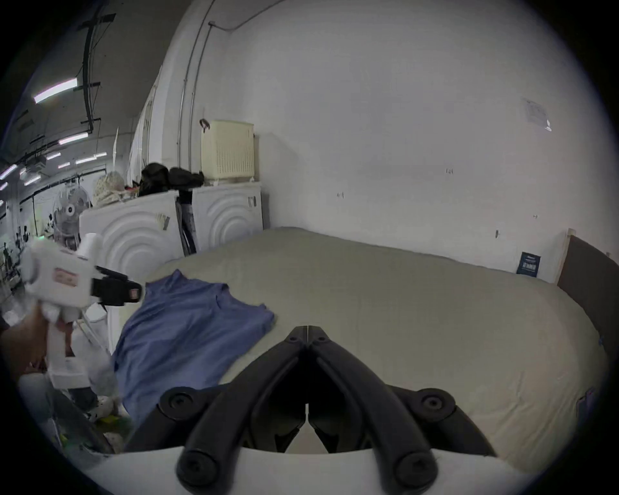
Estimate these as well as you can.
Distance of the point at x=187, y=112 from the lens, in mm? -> 1297 mm from the camera.
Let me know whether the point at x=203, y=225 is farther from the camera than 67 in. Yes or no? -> no
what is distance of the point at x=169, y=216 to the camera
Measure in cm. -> Close to 76 cm.
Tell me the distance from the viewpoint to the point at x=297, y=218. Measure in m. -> Approximately 1.35 m.
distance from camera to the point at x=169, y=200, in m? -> Its depth is about 0.75 m.
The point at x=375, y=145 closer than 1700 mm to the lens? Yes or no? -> yes
